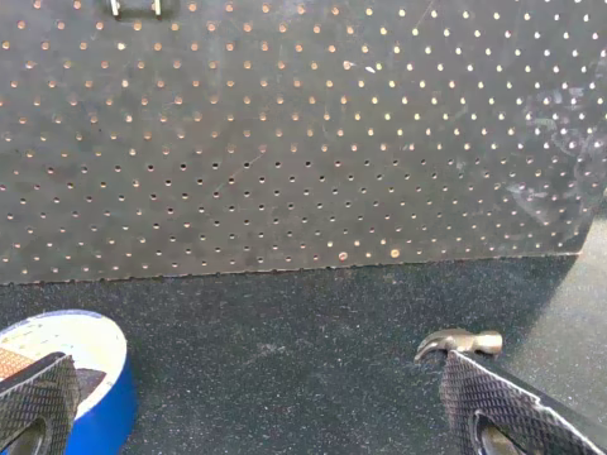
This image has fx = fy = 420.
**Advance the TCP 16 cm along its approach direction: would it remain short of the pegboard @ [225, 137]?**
Yes.

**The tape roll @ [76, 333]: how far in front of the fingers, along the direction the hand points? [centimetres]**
12.9

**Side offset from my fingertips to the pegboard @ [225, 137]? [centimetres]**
3.3 left

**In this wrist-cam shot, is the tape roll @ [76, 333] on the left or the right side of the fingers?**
left

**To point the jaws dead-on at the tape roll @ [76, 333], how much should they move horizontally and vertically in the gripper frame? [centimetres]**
12.2 left, 11.1 down

